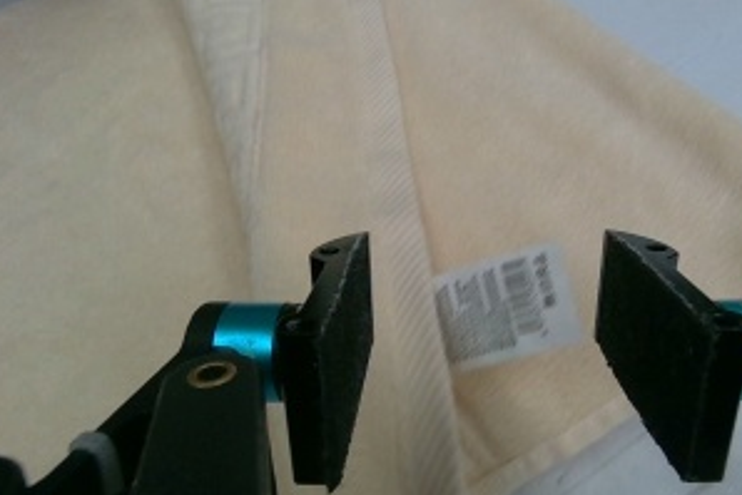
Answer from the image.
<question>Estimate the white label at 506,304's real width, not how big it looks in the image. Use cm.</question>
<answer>roughly 4.4cm</answer>
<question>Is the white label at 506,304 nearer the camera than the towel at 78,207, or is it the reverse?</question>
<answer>the white label</answer>
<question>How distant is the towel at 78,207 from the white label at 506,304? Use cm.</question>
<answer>roughly 17.8cm</answer>
